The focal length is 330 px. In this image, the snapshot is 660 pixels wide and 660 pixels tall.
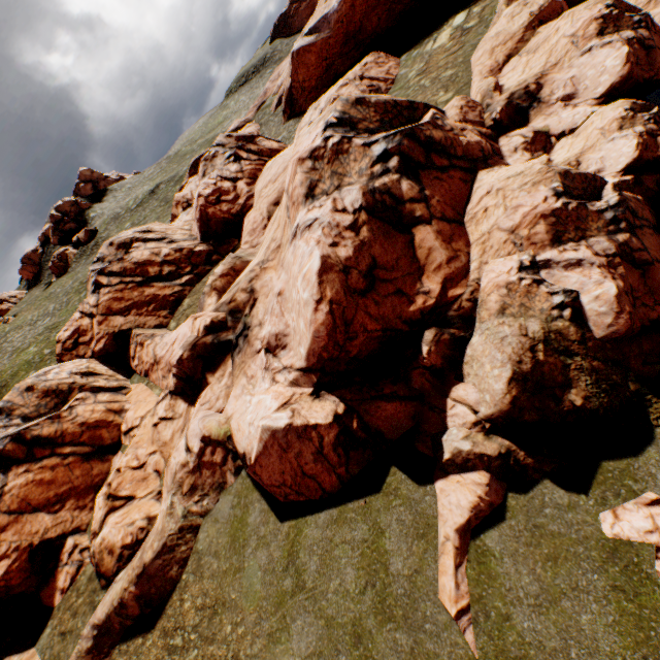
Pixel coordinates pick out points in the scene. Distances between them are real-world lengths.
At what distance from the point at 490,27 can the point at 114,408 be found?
38.4 metres

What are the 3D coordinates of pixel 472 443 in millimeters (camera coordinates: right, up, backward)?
(4166, -3324, -9625)

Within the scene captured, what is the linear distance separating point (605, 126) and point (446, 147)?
5745 millimetres

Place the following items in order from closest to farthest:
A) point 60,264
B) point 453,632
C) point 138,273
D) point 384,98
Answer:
point 453,632, point 384,98, point 138,273, point 60,264

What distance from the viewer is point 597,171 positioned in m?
12.5

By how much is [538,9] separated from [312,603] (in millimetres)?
30549

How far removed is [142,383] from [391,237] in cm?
2283

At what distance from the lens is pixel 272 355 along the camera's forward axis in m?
15.7

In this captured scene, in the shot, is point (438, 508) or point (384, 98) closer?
point (438, 508)

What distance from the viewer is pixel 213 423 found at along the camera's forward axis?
52.5 feet

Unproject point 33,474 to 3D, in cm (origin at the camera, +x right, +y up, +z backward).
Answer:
(-1751, -855, -1948)

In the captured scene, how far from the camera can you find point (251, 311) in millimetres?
18750

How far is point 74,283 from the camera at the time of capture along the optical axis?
56.3 m

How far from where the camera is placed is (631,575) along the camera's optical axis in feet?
23.7

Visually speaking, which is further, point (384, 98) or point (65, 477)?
point (65, 477)

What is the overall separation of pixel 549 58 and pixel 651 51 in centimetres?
393

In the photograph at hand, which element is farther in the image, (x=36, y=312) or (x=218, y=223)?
(x=36, y=312)

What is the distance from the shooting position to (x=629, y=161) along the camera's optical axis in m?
11.6

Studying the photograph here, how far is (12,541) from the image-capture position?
57.4 ft

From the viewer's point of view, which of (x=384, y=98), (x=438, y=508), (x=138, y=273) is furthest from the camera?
(x=138, y=273)

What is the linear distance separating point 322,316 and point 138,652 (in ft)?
49.6

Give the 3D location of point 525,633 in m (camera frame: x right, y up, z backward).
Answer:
(4.48, -6.96, -7.57)

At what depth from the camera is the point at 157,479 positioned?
1800 cm
